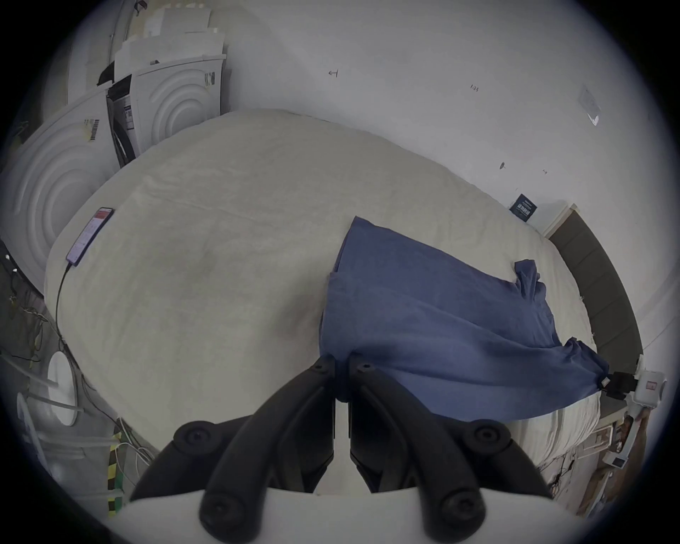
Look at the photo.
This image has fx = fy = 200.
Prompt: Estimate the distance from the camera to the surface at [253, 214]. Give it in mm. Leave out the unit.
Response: 322

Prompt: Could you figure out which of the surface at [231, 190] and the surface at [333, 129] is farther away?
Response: surface at [333, 129]

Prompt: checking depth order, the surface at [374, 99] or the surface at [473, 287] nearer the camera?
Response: surface at [473, 287]

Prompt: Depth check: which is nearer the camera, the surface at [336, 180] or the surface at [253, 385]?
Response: surface at [253, 385]

